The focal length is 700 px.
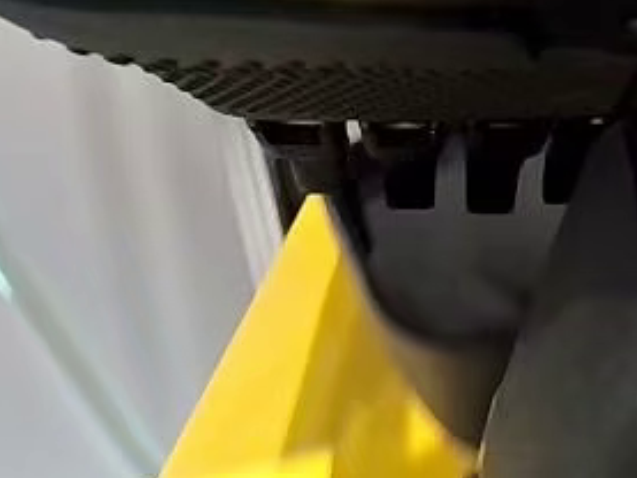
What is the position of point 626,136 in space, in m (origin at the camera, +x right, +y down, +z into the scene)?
(0.029, -0.010, 0.062)

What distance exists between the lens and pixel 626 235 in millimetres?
60

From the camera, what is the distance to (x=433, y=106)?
0.082m

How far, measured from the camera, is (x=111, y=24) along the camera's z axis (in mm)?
66

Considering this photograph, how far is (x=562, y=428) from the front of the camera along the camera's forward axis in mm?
69

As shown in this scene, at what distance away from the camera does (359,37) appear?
6.4cm

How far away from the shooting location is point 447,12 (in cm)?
5.9

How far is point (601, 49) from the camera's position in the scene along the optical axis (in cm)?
6.1

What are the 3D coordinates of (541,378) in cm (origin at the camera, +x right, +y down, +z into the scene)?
(2.4, 1.5, 7.2)

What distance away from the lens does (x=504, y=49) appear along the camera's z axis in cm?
6.3

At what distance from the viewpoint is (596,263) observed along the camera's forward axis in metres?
0.063
